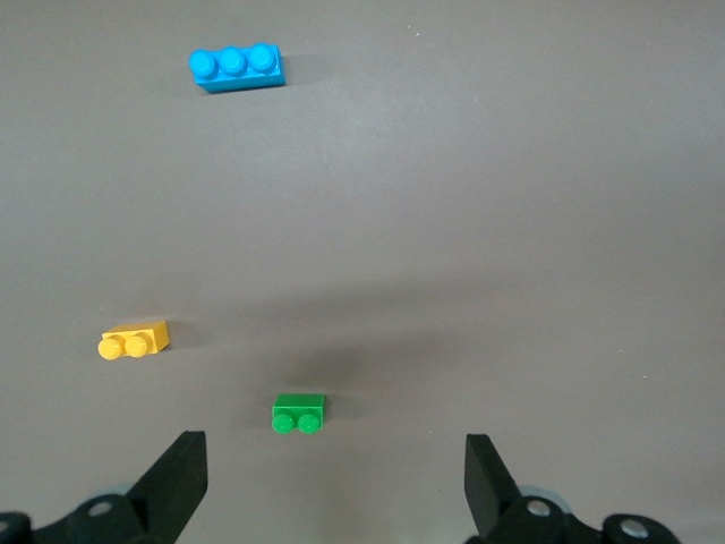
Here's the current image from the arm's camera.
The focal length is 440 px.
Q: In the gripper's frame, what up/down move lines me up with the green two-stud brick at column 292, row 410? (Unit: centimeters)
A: Down: 13.7cm.
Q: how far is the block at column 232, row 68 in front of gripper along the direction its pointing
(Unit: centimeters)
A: 32.2cm.
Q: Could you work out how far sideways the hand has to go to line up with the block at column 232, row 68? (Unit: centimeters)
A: Left: 13.2cm.
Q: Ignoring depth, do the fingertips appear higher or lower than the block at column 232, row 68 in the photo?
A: Lower.
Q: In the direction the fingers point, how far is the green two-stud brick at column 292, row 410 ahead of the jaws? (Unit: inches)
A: 14.6in.
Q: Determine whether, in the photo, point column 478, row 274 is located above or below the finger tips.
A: Above.
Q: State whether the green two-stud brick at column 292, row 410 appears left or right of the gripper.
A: Left.
